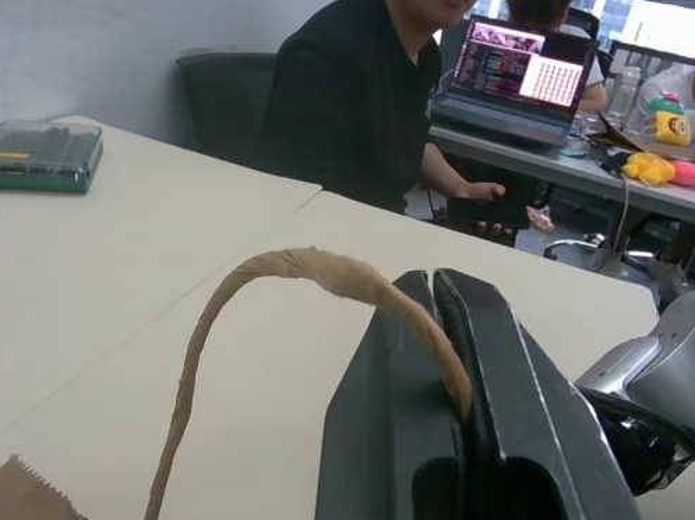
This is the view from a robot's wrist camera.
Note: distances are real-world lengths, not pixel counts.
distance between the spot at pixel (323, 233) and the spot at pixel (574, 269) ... 12.9 inches
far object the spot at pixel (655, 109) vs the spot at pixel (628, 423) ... The spot at pixel (655, 109)
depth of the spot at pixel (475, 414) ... 2.4 inches
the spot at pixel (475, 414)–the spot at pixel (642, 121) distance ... 66.5 inches
